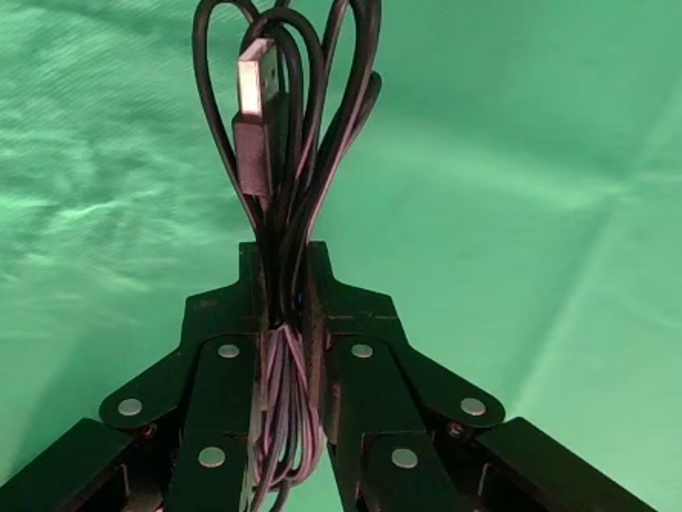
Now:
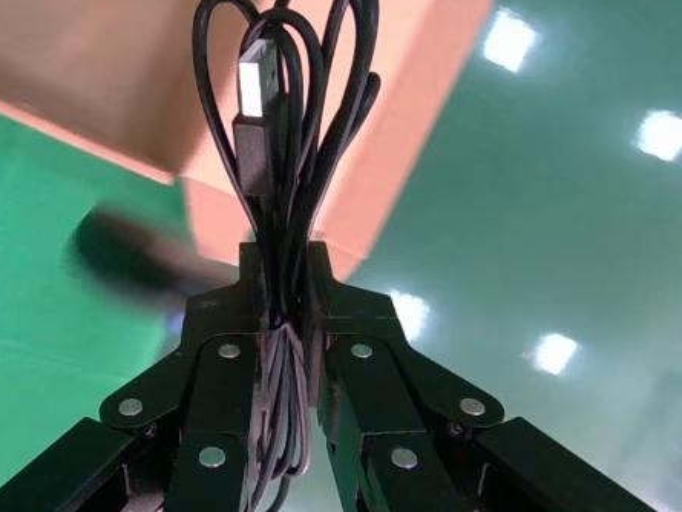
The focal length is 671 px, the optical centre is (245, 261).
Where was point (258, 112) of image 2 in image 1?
moved
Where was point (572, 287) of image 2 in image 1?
out of view
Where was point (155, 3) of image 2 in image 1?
out of view
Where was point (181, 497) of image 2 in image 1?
on the gripper
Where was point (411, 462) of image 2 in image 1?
on the gripper
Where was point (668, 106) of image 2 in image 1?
out of view
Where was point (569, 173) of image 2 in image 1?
out of view
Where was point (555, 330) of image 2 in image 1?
out of view
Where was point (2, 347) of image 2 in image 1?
out of view
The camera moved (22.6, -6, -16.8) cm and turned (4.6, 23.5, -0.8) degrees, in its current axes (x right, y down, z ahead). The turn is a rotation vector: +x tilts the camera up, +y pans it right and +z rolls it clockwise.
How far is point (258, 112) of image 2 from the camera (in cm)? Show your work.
Match in image 1: it moved, so can't triangulate
Depth by eye ≈ 14.0 cm
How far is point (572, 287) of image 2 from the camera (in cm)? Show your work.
Match in image 1: out of view, so can't triangulate
Depth by eye ≈ 73.8 cm
